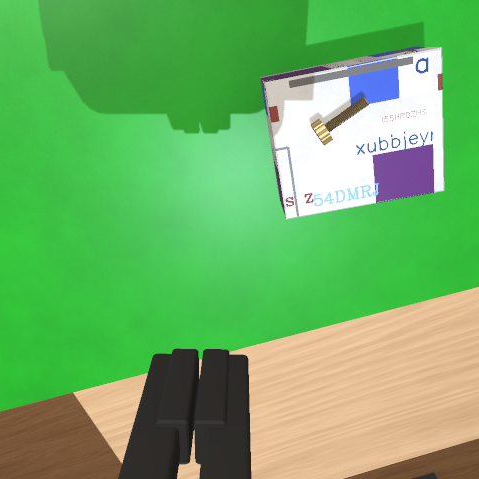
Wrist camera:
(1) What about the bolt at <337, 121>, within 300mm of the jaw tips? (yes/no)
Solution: Yes
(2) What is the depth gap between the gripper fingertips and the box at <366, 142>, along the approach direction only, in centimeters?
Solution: Roughly 12.5cm ahead of the tips.
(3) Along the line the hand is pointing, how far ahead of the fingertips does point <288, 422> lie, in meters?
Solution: 0.164m along the approach axis.
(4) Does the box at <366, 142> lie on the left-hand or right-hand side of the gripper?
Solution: I'm going with right.
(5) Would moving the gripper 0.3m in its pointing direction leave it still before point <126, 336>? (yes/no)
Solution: No
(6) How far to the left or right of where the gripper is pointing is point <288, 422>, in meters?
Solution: 0.047m right or so.
